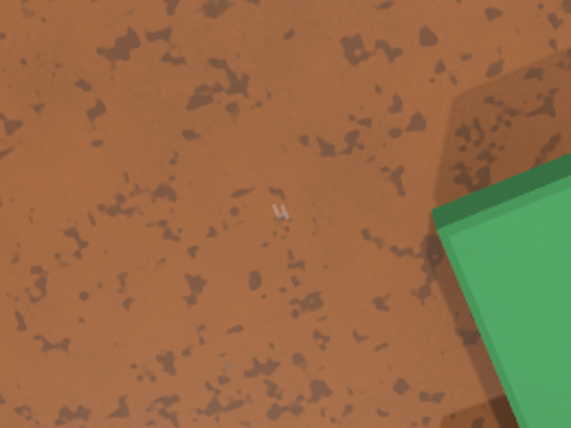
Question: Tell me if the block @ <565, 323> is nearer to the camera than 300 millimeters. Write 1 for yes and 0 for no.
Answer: 1

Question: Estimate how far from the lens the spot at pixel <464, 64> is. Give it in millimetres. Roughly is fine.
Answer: ~212 millimeters.

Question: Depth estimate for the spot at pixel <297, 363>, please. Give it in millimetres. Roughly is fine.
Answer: ~230 millimeters.

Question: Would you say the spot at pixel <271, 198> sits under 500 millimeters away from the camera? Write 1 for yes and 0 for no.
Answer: 1

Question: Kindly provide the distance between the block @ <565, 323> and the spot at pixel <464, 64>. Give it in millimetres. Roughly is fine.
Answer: ~48 millimeters.

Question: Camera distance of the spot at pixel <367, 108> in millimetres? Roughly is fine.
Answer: ~215 millimeters.

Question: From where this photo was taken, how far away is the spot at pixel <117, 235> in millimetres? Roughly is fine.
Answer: ~224 millimeters.

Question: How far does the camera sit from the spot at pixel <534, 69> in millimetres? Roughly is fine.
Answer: ~212 millimeters.

